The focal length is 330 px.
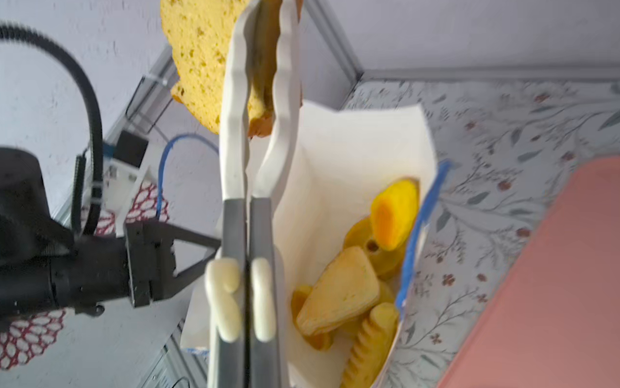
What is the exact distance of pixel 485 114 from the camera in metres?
0.608

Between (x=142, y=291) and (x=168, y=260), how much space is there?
0.107 ft

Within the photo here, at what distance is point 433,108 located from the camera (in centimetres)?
67.8

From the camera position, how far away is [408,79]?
75.7 centimetres

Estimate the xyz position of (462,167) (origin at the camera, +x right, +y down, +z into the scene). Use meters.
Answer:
(0.234, -0.036, 0.578)

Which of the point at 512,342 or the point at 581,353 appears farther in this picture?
the point at 512,342

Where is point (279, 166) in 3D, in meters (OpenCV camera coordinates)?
(-0.011, -0.008, 0.106)

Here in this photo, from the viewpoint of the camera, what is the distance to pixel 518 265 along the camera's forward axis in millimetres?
455

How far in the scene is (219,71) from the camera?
0.149 metres

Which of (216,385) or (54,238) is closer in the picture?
(216,385)

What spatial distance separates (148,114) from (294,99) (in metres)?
0.554

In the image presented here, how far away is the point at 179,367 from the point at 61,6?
2.262ft

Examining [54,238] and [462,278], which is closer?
[54,238]

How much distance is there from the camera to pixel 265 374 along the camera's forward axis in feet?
0.225

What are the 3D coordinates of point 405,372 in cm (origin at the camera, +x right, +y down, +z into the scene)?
(12.5, 22.9, 45.6)

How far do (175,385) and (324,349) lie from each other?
0.412 metres

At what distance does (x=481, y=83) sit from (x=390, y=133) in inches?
14.58

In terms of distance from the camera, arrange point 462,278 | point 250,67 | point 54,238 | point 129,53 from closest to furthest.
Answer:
point 250,67 → point 54,238 → point 462,278 → point 129,53

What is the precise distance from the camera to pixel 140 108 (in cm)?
56.1

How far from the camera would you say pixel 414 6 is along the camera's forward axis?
0.660 meters

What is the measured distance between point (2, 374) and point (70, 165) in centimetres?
42.3

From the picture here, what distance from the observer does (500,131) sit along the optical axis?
1.893ft

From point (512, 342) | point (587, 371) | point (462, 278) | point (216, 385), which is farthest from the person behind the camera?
point (462, 278)
